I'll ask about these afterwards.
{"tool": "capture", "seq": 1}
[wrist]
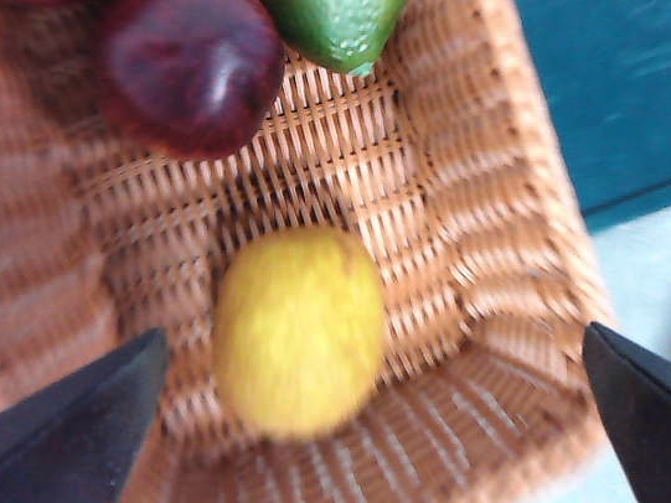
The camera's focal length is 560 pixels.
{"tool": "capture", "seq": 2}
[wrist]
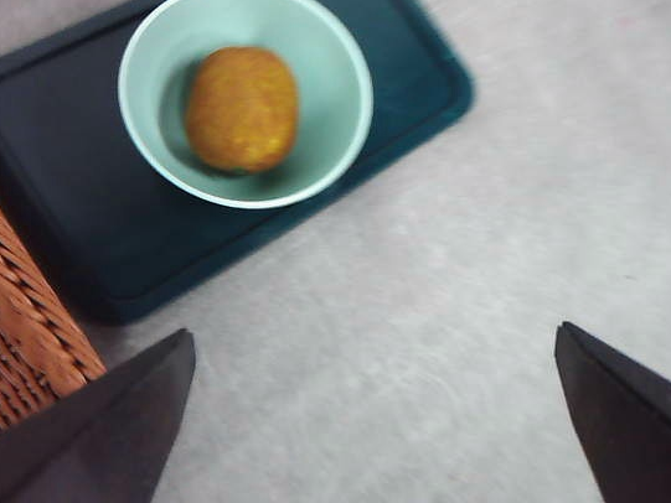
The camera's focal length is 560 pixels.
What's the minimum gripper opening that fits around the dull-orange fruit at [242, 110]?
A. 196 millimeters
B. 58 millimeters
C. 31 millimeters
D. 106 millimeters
B.
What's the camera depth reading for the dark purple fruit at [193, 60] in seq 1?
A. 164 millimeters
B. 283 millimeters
A.
